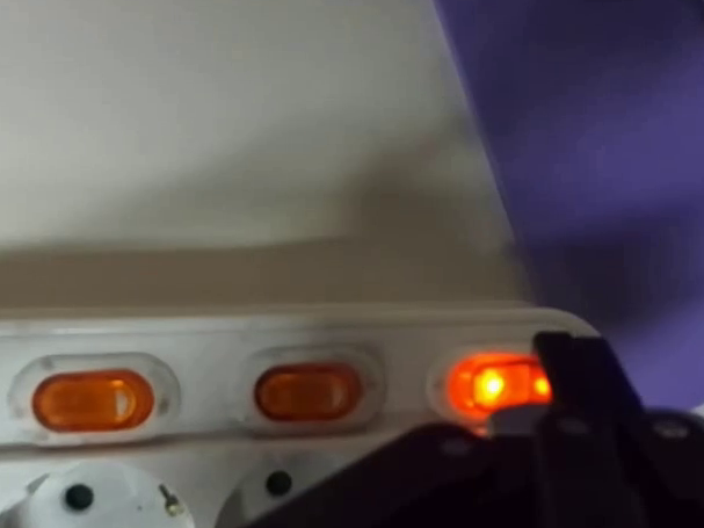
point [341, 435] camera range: 165 mm
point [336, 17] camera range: 209 mm
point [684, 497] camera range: 104 mm
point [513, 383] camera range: 169 mm
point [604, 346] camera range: 159 mm
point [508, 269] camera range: 216 mm
